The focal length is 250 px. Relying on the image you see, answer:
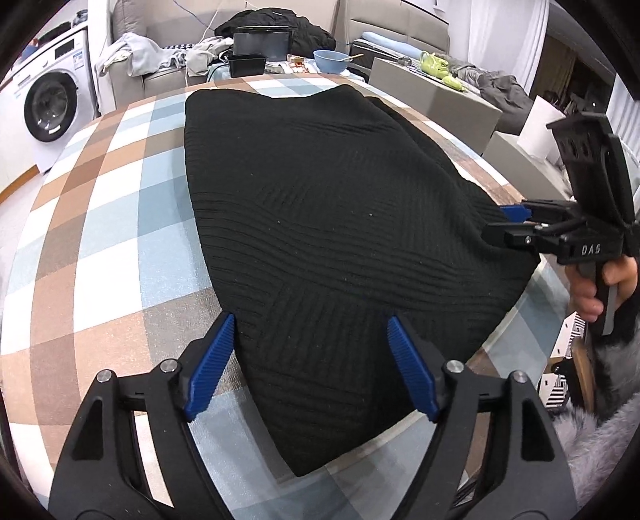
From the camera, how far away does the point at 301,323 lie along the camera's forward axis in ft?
0.41

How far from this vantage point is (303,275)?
141 millimetres

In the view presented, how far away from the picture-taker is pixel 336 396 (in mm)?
102

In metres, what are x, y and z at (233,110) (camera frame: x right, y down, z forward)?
(-0.096, -0.172, 0.251)

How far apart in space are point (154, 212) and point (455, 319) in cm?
25.5

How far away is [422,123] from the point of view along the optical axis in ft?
1.38

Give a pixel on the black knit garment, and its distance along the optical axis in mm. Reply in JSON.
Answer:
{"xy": [340, 224], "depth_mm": 168}

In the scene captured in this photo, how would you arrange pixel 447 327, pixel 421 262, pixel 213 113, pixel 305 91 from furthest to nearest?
pixel 305 91, pixel 213 113, pixel 421 262, pixel 447 327

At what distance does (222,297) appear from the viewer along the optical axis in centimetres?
13.1

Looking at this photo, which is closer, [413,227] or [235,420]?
[235,420]

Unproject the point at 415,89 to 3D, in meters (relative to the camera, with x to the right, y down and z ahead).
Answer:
(0.402, -0.629, 0.734)

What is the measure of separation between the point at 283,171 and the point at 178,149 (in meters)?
0.17

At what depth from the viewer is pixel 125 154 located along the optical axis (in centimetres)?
24.8

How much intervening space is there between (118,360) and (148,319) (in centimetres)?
3.8

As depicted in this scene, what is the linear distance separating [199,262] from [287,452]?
0.454ft

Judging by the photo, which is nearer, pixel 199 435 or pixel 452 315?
pixel 199 435

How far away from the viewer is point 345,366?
11.2 centimetres

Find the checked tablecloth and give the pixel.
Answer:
(100, 224)

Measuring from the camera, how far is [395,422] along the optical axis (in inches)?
3.87
